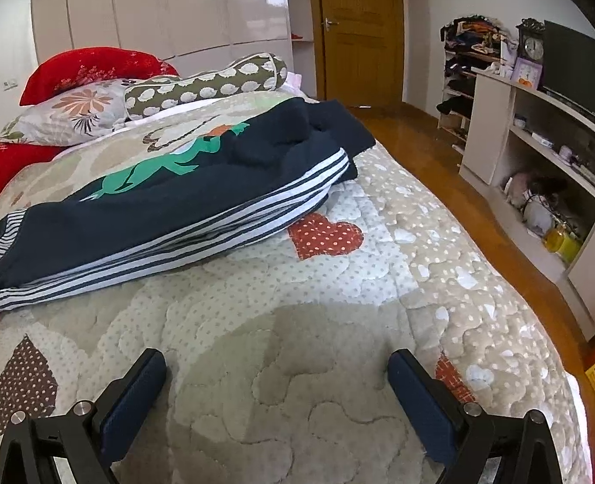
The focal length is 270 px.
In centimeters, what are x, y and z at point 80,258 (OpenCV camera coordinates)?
(-13.4, 0.6, 12.7)

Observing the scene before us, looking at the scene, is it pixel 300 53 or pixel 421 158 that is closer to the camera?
pixel 421 158

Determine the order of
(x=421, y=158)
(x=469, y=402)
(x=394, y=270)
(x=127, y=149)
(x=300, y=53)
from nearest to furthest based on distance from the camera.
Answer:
(x=469, y=402)
(x=394, y=270)
(x=127, y=149)
(x=421, y=158)
(x=300, y=53)

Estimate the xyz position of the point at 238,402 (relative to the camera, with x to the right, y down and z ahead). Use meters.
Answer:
(-0.022, 0.060, 0.087)

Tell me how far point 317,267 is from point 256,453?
0.094 meters

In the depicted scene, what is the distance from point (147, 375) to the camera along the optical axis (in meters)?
0.077

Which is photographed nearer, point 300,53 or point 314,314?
point 314,314

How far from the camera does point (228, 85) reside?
550 millimetres

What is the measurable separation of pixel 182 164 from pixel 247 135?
0.068 meters

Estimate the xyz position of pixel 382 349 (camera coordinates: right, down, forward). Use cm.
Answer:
(3.7, 4.4, 10.3)

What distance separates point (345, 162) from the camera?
0.520ft

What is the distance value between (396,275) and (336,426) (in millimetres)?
84

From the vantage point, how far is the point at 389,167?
257mm

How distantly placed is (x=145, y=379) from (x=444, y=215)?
9.18 inches

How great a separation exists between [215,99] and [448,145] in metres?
1.971

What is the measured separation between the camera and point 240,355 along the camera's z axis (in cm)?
10.2

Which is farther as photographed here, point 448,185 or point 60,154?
point 448,185

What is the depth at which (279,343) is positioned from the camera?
10.6 centimetres

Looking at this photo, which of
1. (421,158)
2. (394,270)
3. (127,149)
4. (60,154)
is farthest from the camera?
(421,158)

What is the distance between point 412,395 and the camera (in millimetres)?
76

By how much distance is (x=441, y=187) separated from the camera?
1311 millimetres

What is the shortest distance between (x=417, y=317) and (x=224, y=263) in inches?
4.14

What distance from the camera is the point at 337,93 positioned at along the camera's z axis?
2.467 m
